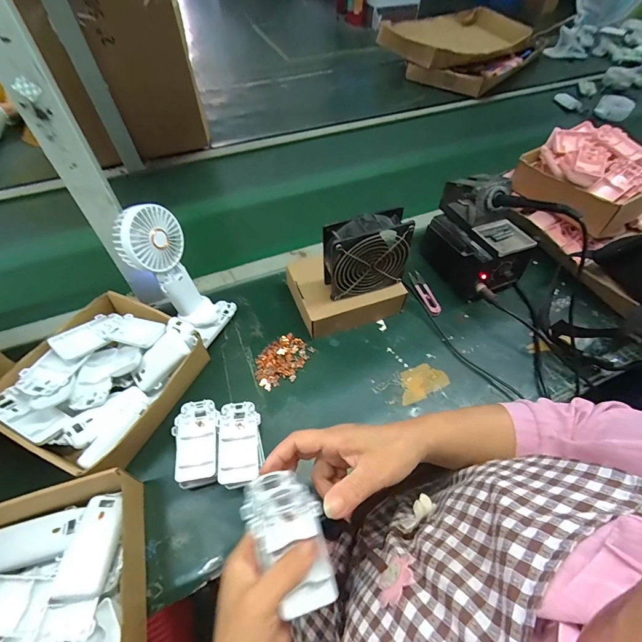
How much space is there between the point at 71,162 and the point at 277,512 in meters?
0.431

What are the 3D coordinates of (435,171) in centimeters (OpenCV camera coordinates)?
(32.3, -42.3, 98.2)

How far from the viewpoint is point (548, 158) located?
648mm

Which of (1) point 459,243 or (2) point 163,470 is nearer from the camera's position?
(2) point 163,470

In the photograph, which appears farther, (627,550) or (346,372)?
(346,372)

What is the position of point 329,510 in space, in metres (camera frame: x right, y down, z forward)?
(0.006, 0.144, 0.263)

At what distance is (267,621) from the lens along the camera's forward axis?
0.834 feet

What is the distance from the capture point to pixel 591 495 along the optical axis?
0.768 ft

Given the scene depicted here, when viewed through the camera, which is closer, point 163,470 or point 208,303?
point 163,470

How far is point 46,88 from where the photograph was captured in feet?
1.106

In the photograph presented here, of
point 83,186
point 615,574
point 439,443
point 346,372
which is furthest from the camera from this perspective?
point 346,372

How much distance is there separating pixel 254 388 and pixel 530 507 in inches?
14.00

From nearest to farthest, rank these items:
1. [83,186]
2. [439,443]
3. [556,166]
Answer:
1. [439,443]
2. [83,186]
3. [556,166]

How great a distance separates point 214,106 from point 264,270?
2.542 ft

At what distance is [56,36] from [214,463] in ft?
2.597

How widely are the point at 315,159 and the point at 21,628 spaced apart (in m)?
1.076

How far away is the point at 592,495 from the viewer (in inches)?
9.20

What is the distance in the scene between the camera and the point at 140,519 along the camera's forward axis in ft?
1.290

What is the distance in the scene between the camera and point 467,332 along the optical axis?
556mm

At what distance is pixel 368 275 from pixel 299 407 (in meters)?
0.214

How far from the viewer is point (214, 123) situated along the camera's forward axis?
99.9 cm

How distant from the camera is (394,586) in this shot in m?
0.254

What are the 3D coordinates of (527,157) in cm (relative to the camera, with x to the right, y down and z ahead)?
(39.5, -31.3, 66.1)
